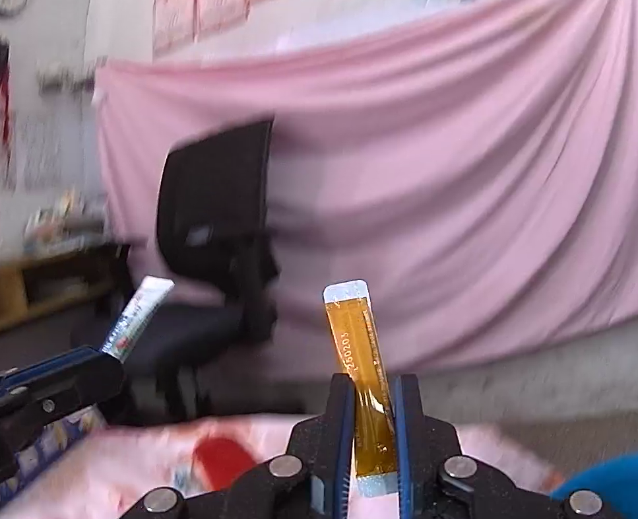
(1) What's the depth to the point at 408,265?
A) 107.4 cm
B) 197.4 cm
Solution: A) 107.4 cm
(2) Range to the point at 497,270?
A) 99.8 cm
B) 207.5 cm
C) 143.9 cm
Solution: A) 99.8 cm
(3) I'd like the distance from the camera to the point at 284,484.
A) 34.2 cm
B) 75.0 cm
C) 15.6 cm
D) 7.1 cm
Solution: D) 7.1 cm
(4) Please report the distance between the lens and the point at 192,205.
A) 69.8 cm
B) 114.7 cm
Solution: B) 114.7 cm
(5) camera to the point at 538,166 distance pls
A) 94.7 cm
B) 201.4 cm
Solution: A) 94.7 cm
(6) How far away does the point at 598,306 sit from the point where this was shot?
A) 91.4 cm
B) 157.9 cm
C) 52.9 cm
D) 272.7 cm
Solution: A) 91.4 cm
(7) Please report the distance between the lens and the point at 499,405.
A) 110.4 cm
B) 50.2 cm
C) 74.4 cm
Solution: A) 110.4 cm
